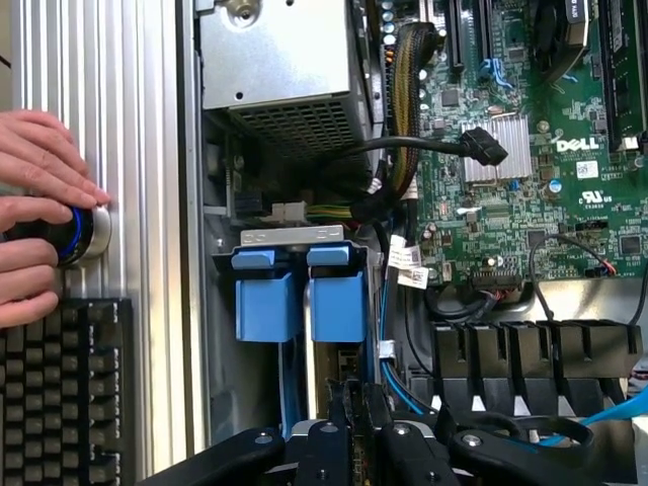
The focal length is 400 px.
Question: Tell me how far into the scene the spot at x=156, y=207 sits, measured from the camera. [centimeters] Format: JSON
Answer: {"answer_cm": 35.9}

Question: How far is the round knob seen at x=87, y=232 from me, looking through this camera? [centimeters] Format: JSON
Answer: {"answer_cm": 34.4}

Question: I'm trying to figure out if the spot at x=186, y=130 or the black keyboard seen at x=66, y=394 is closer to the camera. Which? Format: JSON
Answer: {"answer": "spot at x=186, y=130"}

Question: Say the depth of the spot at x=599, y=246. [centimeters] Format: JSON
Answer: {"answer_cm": 27.0}

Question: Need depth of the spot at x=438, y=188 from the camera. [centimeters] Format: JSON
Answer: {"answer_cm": 29.1}

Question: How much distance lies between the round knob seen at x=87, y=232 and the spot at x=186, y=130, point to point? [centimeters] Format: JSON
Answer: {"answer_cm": 23.6}

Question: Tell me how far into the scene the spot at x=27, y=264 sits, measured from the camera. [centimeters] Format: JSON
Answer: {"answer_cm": 28.8}

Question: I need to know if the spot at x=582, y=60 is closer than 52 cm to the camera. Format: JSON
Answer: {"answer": true}

